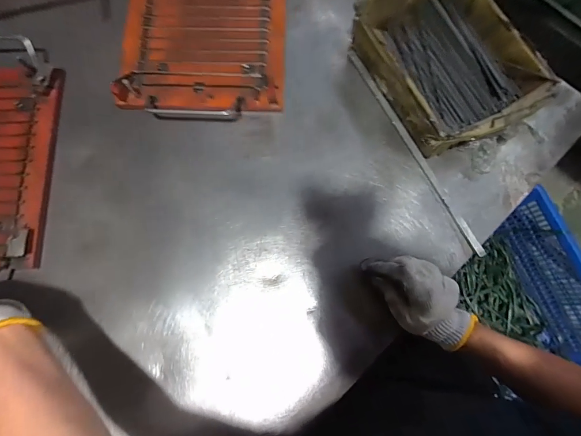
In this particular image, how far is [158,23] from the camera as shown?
530mm

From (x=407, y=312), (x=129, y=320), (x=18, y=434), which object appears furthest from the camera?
(x=129, y=320)

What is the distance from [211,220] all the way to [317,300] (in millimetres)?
184

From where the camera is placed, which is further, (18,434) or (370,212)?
(370,212)

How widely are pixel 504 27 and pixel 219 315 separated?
549 mm

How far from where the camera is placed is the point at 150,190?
477mm

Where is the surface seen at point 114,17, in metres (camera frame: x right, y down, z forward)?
(-0.275, -0.314, 0.547)

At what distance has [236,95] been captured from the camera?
49.5 centimetres

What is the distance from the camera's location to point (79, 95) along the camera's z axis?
51.0 centimetres

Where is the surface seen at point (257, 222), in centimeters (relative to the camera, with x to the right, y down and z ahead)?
(-4.5, 0.8, 46.3)

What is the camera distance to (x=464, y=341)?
0.382 metres

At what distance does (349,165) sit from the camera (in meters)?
0.481

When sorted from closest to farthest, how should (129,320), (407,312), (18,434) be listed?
1. (18,434)
2. (407,312)
3. (129,320)

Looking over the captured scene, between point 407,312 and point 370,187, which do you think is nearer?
point 407,312

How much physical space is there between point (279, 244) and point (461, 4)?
0.437m

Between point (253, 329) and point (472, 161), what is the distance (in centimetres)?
39.0

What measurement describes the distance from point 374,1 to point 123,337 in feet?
1.859

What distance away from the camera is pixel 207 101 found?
1.619ft

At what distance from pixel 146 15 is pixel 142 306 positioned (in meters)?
0.438

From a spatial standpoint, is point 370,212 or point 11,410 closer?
point 11,410

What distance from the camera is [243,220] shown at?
0.464 metres

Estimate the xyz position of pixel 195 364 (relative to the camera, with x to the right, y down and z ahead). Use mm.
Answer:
(-123, 190, 424)

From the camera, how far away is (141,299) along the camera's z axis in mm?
450
